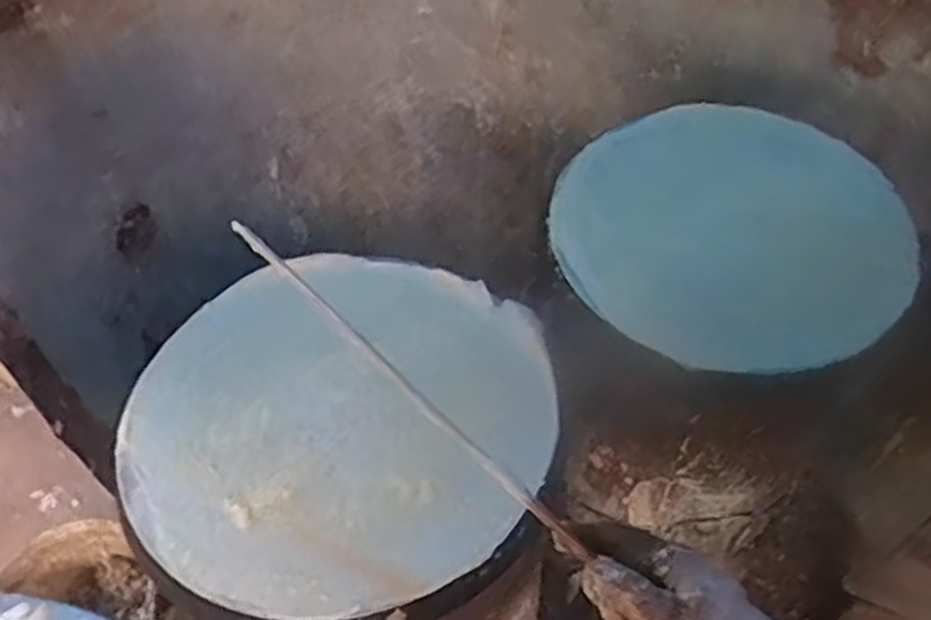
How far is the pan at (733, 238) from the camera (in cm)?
84.5
